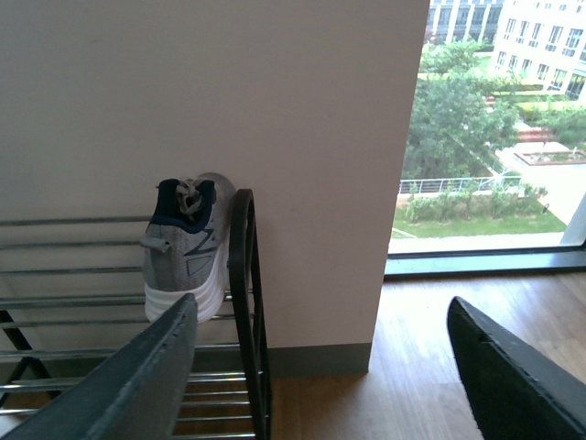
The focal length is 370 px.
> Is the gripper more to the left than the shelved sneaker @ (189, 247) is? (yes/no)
No.
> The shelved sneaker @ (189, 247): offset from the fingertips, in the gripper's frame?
Left by 0.107 m / down by 0.121 m / forward by 0.210 m.
